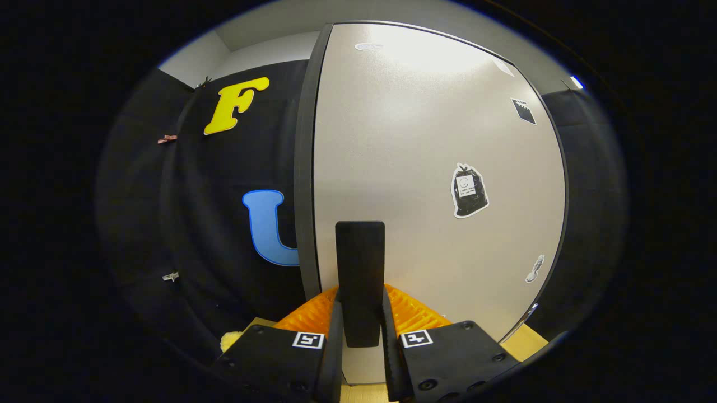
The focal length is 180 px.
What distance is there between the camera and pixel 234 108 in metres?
0.463

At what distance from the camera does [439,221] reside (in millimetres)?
164

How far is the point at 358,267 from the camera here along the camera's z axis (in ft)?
0.395

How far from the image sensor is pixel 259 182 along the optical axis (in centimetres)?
52.4

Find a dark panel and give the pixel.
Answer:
(582,184)

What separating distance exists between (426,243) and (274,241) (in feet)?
1.707

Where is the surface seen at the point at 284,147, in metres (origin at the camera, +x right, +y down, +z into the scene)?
(-0.254, -0.229, 0.528)

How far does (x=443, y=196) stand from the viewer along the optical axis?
162mm

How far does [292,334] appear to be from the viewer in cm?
6.4

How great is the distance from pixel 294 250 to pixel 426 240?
0.494 m

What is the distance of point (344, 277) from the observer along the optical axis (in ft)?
0.393

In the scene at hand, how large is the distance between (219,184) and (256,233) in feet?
0.802

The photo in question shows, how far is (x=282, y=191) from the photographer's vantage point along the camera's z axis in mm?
543

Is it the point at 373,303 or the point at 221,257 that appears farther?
the point at 221,257

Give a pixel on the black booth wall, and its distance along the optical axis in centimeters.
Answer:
[213, 224], 49.4 centimeters

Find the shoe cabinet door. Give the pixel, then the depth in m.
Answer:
(425, 145), 0.158 m

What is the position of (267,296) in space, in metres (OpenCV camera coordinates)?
(-0.355, 0.375, 0.539)

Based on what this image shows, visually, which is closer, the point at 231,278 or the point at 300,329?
the point at 300,329

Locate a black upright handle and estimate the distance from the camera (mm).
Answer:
(359,263), 120 mm

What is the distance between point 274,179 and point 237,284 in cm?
47.4
